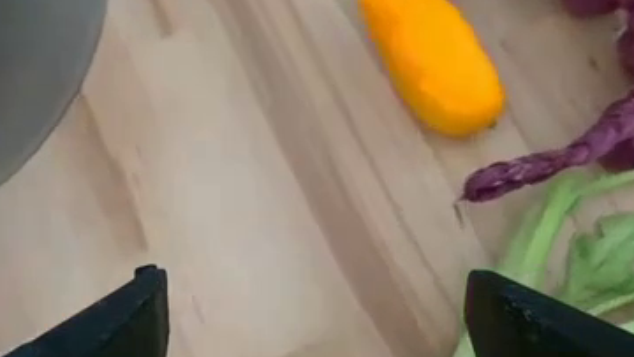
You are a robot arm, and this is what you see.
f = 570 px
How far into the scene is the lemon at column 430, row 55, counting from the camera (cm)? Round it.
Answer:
Maybe 35 centimeters.
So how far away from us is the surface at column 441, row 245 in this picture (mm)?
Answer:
Close to 373 millimeters.
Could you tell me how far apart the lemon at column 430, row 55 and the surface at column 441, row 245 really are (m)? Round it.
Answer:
Just about 0.12 meters.
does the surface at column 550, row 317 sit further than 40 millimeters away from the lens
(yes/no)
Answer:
Yes
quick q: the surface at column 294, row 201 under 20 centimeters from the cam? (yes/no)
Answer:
No
